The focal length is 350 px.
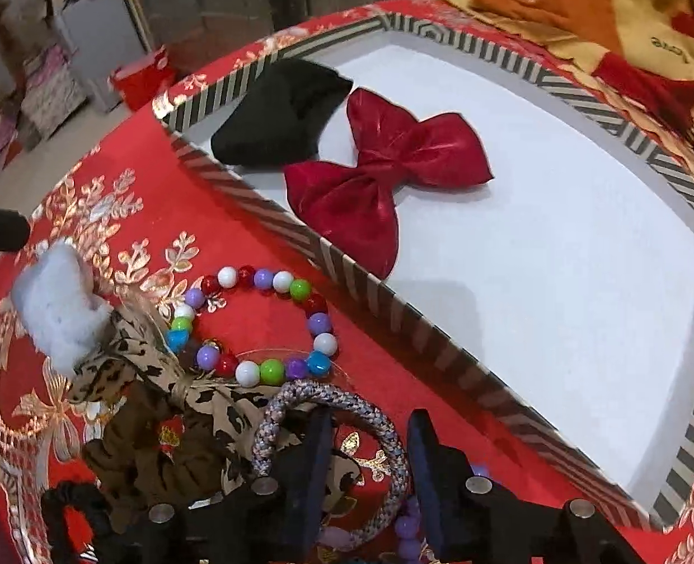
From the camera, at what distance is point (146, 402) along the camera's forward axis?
0.373ft

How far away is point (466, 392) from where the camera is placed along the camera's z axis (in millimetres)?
120

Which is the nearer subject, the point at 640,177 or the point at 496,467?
the point at 496,467

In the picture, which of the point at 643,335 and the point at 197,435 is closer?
the point at 197,435

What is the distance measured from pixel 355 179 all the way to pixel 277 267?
5.4 cm

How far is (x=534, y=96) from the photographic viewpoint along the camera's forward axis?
0.214 metres

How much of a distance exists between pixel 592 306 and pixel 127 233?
262 mm

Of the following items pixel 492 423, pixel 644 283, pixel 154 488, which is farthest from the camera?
pixel 644 283

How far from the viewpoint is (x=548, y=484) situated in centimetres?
10.5

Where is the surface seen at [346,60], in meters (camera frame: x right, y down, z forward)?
(-0.003, -0.190, 0.250)

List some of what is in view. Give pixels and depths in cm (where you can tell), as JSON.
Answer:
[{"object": "black pouch", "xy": [275, 114], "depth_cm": 16.4}, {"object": "purple bead bracelet", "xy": [414, 562]}, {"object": "wide tray", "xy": [447, 349], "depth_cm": 10.4}, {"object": "shiny red bow", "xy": [391, 171], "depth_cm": 15.8}, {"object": "leopard-print bow", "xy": [173, 400], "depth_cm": 11.5}, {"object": "grey braided rope bangle", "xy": [352, 450]}]

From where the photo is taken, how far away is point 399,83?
0.231 meters

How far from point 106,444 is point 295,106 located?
0.190m

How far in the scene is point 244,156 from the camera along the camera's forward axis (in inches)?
6.56

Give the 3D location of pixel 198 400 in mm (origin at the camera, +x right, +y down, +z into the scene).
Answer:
(-55, 41, 111)

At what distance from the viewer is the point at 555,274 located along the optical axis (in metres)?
0.148

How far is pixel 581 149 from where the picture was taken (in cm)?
19.4

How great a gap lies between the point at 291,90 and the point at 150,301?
0.461 ft
